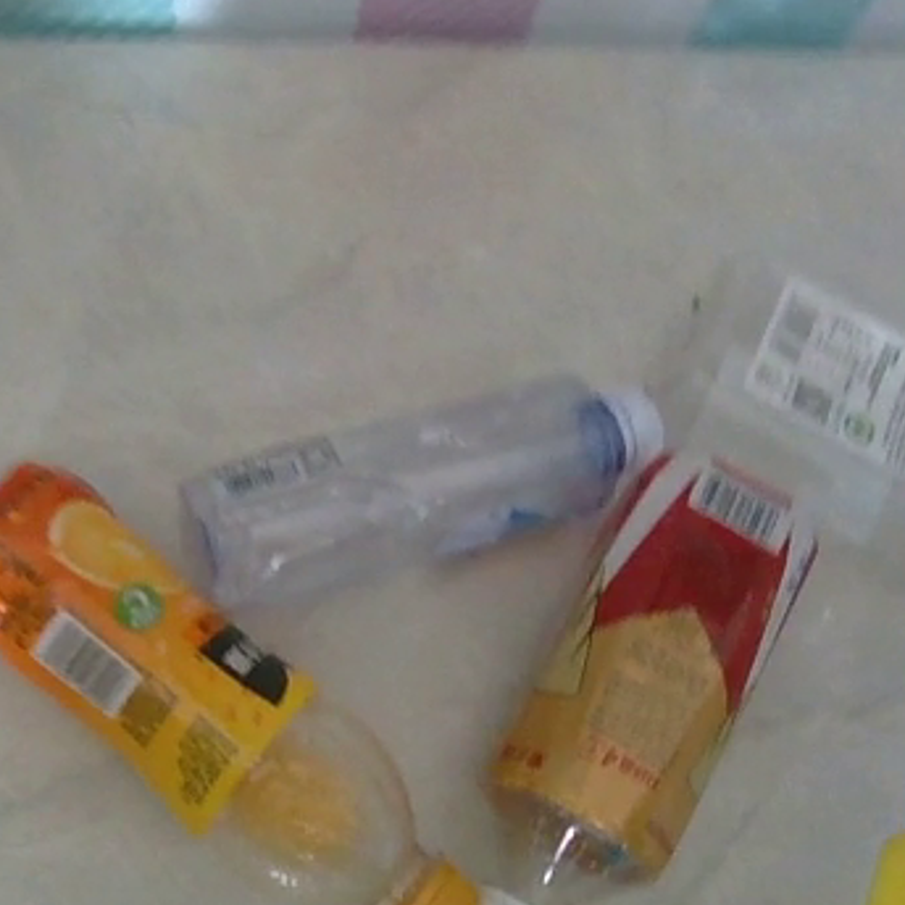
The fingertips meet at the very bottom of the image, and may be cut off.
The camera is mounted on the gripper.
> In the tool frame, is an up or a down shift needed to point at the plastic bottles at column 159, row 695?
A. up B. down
B
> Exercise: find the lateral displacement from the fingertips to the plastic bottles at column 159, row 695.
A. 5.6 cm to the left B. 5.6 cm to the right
A
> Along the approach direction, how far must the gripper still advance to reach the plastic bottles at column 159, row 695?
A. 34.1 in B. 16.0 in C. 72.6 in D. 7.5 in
D
